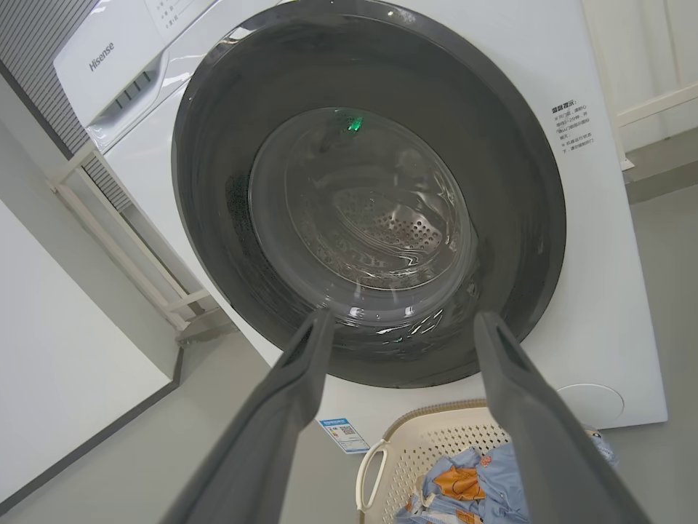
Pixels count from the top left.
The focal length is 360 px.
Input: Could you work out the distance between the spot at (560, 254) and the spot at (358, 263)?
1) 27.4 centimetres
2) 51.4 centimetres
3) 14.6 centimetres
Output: 1
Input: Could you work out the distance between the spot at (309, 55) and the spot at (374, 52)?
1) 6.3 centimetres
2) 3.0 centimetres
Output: 1
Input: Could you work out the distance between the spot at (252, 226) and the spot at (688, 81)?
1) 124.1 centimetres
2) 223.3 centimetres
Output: 1
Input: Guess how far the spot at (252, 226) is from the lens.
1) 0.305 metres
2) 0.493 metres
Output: 2
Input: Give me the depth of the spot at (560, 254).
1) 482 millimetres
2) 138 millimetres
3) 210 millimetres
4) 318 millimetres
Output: 4
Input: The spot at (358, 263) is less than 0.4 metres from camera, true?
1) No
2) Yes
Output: 1
